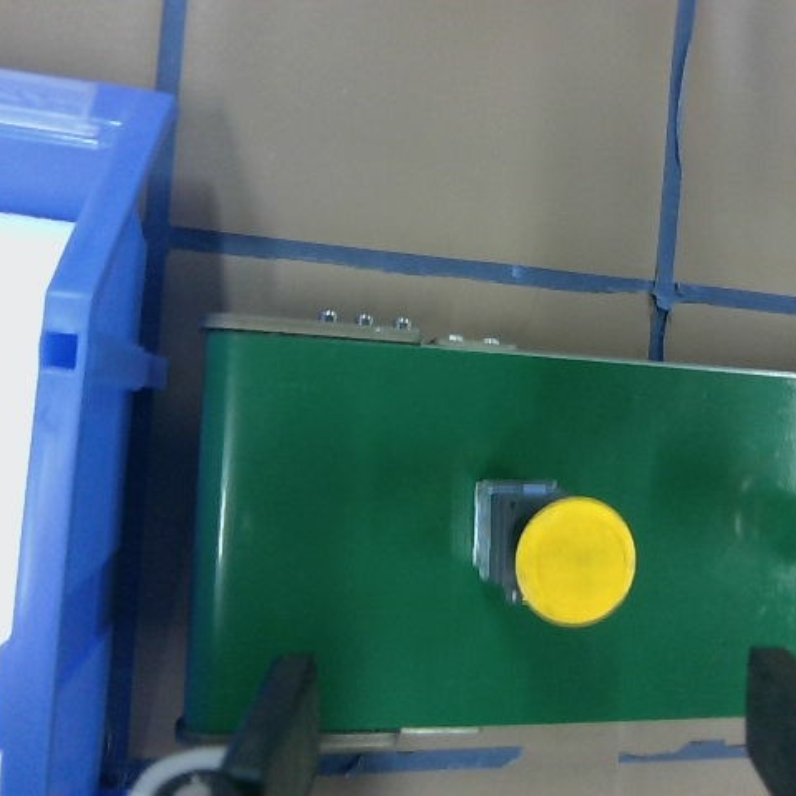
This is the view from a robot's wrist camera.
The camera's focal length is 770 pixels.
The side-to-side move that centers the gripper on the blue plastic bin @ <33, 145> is 16.9 cm to the left.
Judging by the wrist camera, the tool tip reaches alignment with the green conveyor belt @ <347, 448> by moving up.
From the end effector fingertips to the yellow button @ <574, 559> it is 9.2 cm.
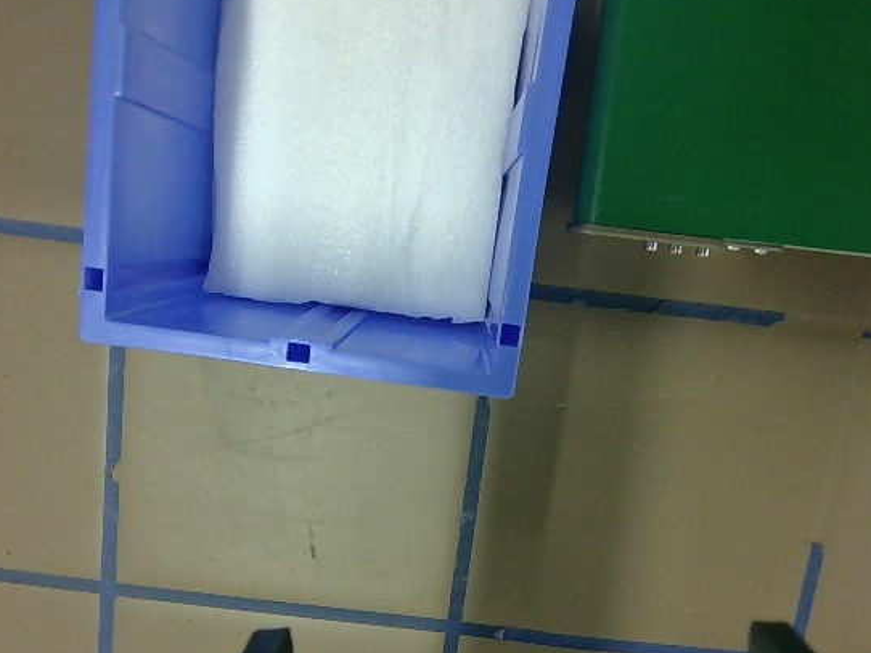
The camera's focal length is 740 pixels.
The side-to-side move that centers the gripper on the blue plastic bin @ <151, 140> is 15.9 cm to the left.
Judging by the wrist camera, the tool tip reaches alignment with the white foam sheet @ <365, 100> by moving up.
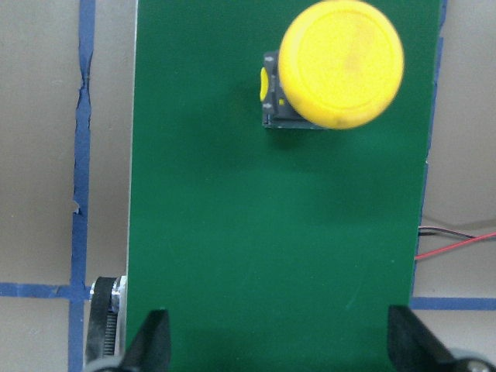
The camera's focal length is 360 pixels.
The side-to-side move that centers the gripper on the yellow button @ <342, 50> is 1.9 cm to the right.
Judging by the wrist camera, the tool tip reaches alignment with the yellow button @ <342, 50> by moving up.
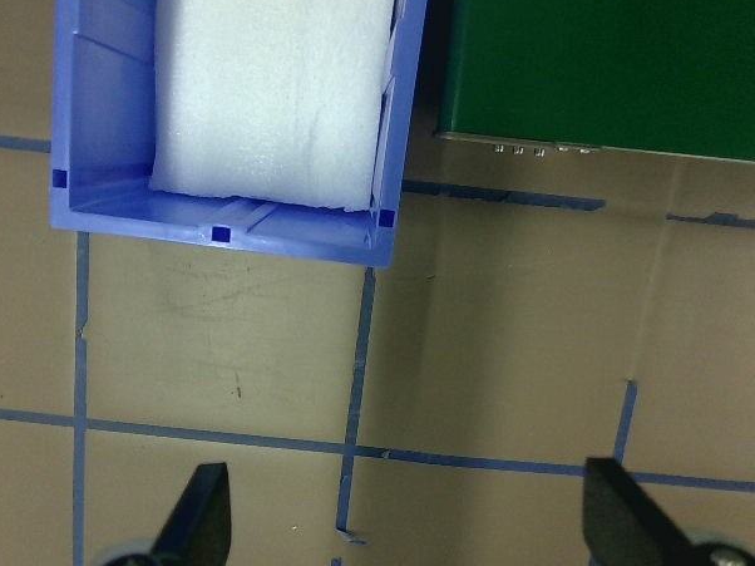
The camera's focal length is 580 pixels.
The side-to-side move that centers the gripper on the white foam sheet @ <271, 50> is 7.4 cm to the left.
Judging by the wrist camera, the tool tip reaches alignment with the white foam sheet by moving up.
